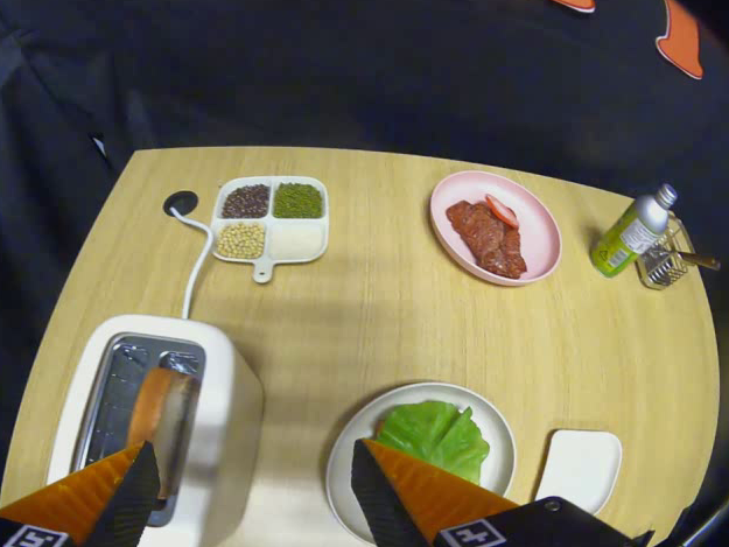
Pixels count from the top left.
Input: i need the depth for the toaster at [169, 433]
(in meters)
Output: I'd estimate 0.169 meters.
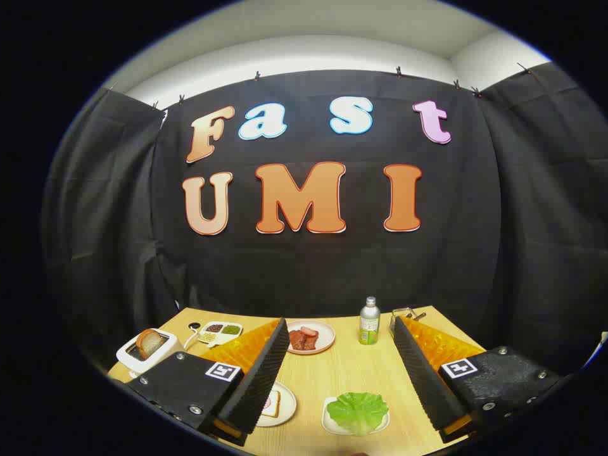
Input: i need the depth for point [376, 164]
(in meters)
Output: I'd estimate 0.761 meters.
